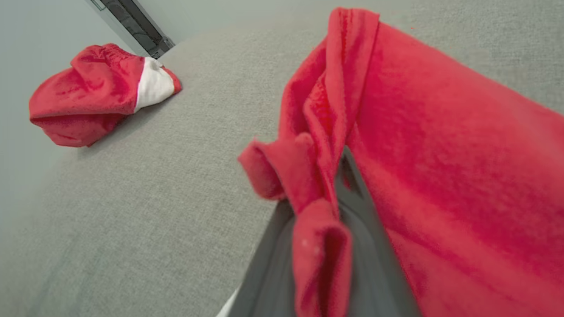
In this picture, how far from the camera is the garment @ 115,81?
34.6 cm

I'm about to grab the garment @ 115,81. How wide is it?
9.9 cm

